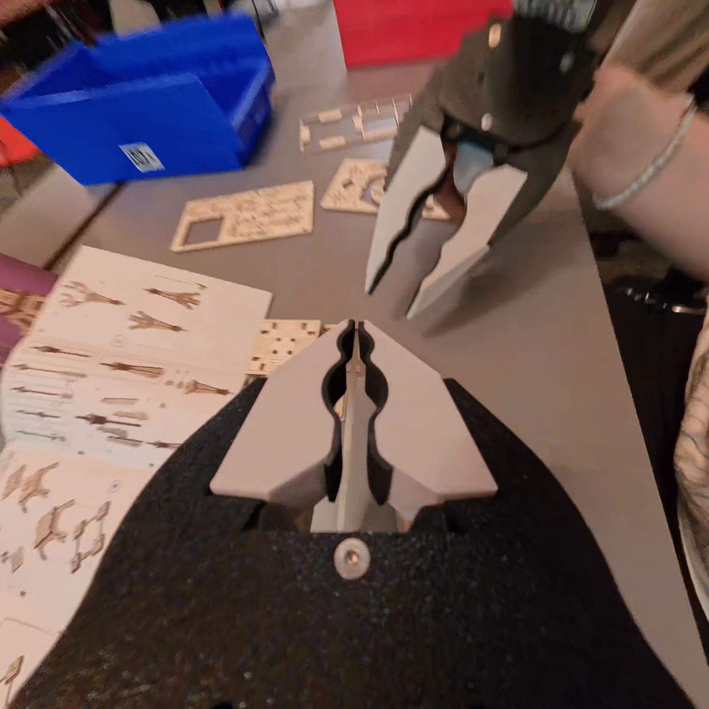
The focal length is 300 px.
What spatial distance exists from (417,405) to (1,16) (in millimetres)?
2208

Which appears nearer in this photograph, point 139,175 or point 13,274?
point 13,274

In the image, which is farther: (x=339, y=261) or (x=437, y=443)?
(x=339, y=261)

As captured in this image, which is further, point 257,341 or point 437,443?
point 257,341

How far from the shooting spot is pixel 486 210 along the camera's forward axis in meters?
0.174

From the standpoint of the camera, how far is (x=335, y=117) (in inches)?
17.48

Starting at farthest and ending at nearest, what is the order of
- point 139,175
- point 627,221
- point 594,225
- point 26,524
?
point 139,175 > point 594,225 > point 627,221 > point 26,524

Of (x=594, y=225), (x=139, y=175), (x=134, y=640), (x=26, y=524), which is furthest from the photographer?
(x=139, y=175)

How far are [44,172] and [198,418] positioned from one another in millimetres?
2975

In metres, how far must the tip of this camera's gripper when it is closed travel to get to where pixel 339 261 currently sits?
0.168

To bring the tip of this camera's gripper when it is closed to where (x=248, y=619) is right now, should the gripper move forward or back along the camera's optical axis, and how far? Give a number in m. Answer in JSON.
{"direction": "back", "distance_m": 0.109}

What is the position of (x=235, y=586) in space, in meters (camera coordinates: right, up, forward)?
(-0.019, -0.036, 0.047)

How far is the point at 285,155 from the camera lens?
1.359 ft

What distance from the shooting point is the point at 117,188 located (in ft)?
1.419

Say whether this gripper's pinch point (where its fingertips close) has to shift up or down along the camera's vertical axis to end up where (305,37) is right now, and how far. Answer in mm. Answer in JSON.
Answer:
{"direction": "up", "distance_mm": 672}

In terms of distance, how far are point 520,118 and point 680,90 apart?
2.407ft

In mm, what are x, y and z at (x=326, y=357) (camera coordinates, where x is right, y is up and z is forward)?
(-10, -1, 107)

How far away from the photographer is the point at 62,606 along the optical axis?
18.2cm

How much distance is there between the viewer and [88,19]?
2793 millimetres

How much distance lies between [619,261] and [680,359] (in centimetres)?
116.9

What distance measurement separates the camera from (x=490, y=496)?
0.064m

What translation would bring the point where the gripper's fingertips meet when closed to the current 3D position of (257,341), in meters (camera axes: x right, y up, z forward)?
(-0.071, -0.005, 0.065)

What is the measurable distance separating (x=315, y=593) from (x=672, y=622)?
0.697 ft

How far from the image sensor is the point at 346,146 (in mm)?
404

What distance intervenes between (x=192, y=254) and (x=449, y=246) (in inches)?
11.43

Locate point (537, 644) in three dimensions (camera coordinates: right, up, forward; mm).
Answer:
(25, -40, 41)

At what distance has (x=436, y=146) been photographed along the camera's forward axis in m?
0.178
